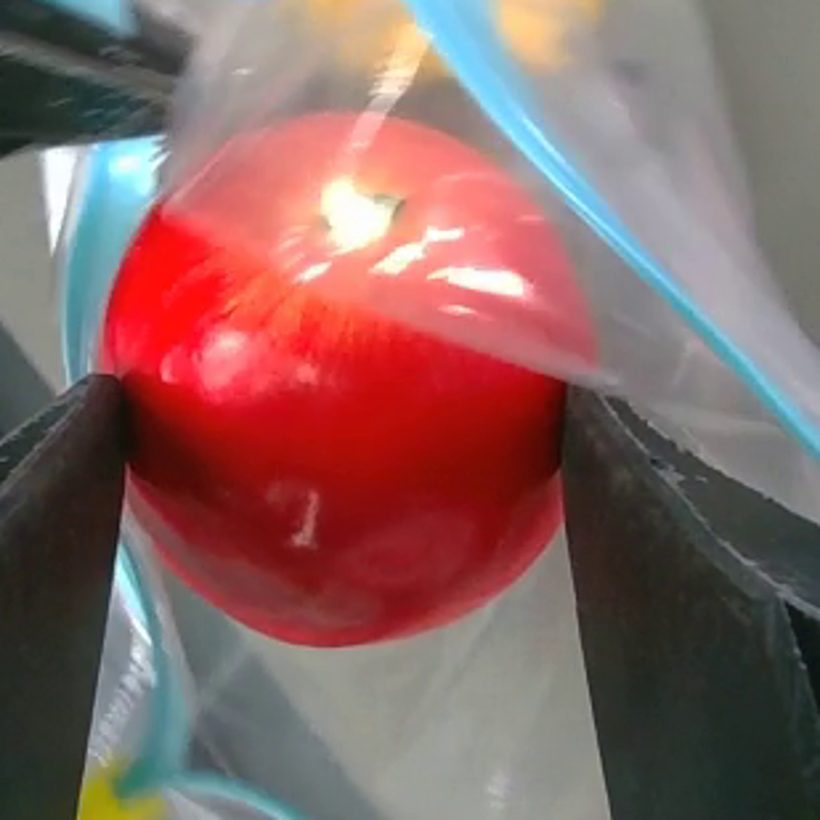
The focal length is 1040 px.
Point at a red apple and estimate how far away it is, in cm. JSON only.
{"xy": [348, 471], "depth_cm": 13.4}
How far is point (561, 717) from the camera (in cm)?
29.3
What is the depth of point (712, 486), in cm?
10.2
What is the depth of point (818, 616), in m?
0.068
